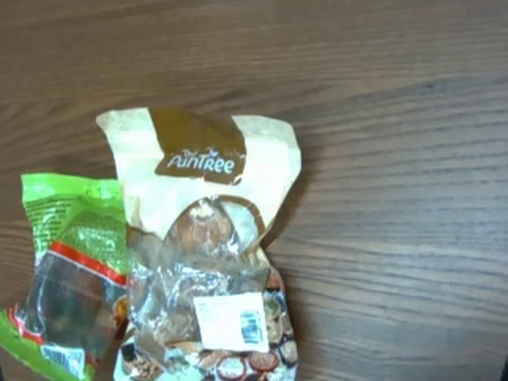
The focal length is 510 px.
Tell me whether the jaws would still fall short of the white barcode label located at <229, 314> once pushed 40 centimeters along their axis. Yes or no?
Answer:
no
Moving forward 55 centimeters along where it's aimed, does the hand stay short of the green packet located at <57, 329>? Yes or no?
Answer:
no
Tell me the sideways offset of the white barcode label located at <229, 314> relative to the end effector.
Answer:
1.4 centimeters to the left
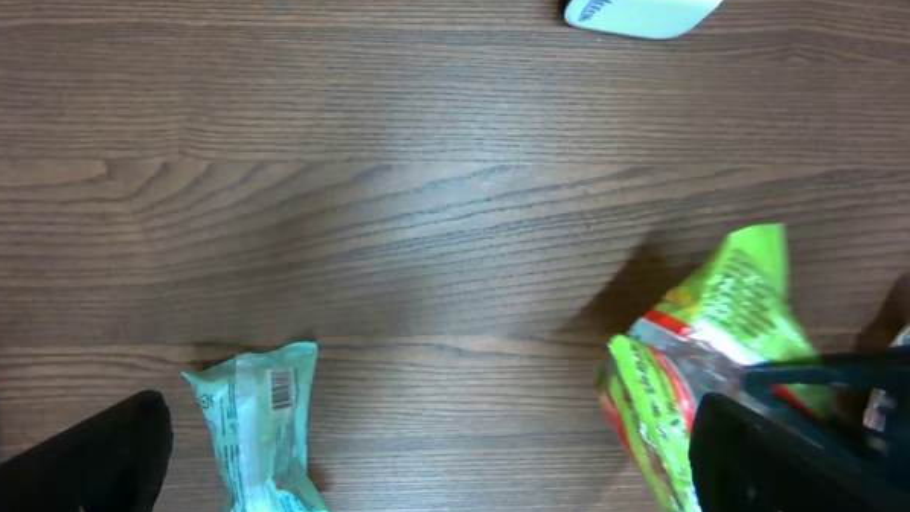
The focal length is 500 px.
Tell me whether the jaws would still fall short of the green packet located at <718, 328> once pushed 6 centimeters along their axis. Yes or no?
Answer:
yes
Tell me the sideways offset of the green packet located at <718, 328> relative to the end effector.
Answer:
16.1 centimeters to the right
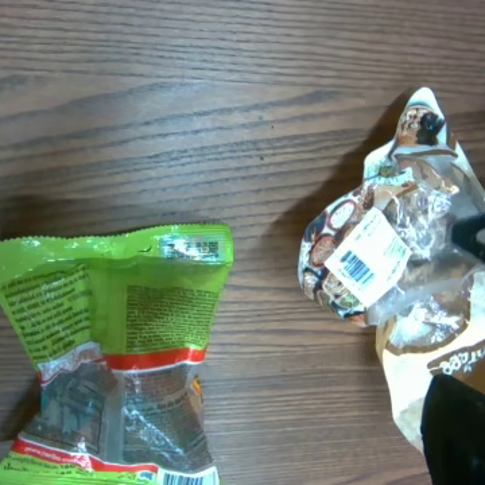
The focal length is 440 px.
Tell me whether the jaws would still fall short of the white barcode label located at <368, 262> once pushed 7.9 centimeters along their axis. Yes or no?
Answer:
yes
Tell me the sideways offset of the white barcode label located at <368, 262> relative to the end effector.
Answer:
10.0 centimeters to the right
